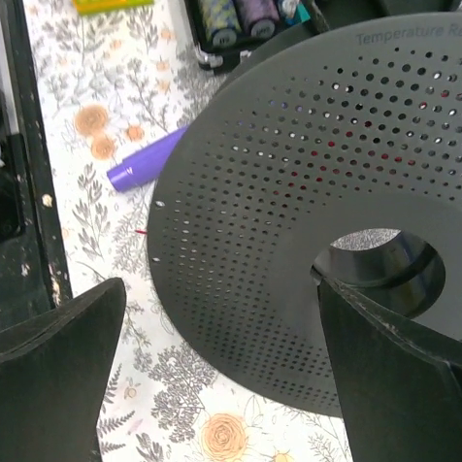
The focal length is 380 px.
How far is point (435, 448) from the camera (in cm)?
6.9
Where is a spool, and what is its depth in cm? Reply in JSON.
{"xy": [218, 14], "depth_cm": 40.4}
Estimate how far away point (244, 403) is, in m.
0.34
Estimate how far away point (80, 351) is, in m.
0.10
